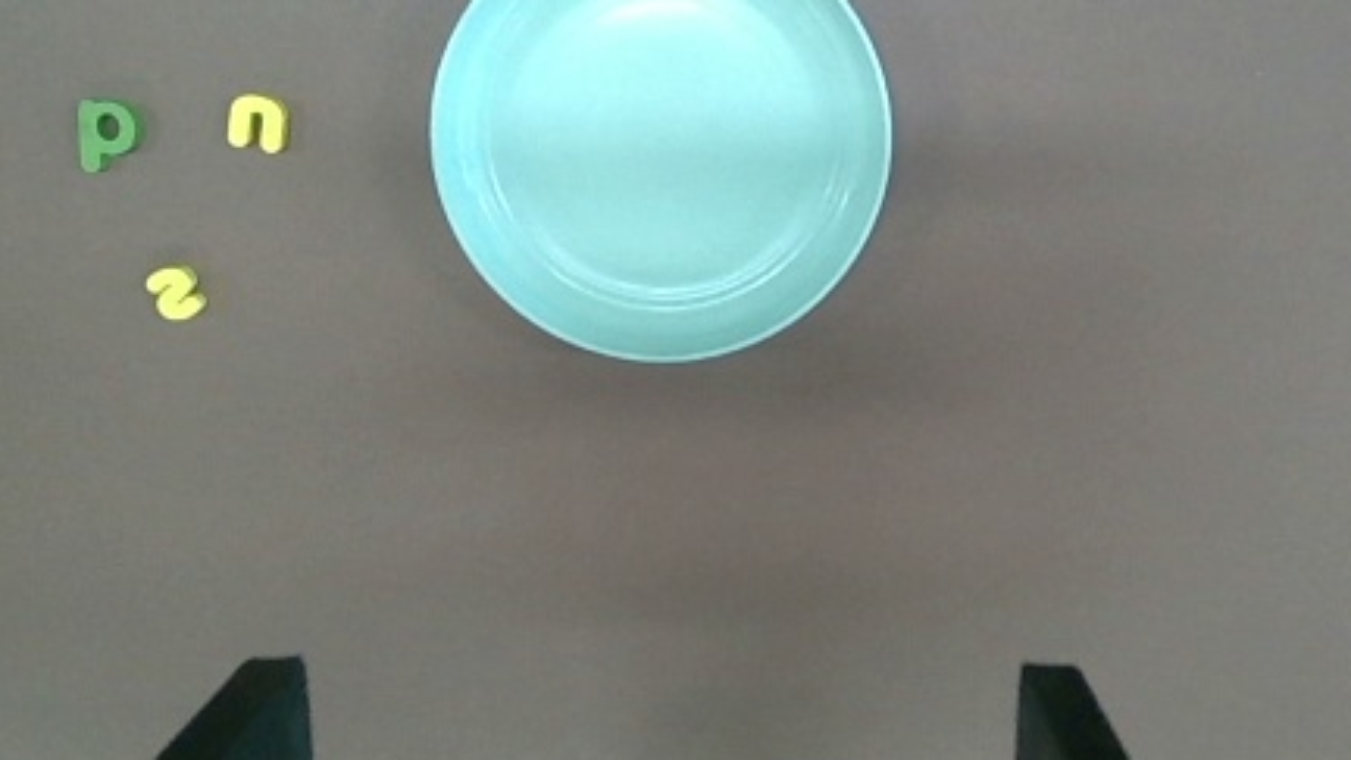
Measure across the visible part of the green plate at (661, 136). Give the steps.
Physical span ~ 19.8 cm
Edge pixels: (430, 134), (892, 134)
Apparent span = 892 - 430 = 462 px
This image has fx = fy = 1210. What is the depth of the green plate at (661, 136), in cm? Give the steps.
Distance from the camera = focal length * physical span / apparent span = 1210 * 19.8 / 462 = 51.9 cm
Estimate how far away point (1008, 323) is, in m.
0.571
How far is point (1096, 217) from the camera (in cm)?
56.0
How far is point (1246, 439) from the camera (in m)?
0.589
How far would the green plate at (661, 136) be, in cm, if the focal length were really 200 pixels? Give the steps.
Distance from the camera = focal length * physical span / apparent span = 200 * 19.8 / 462 = 8.6 cm
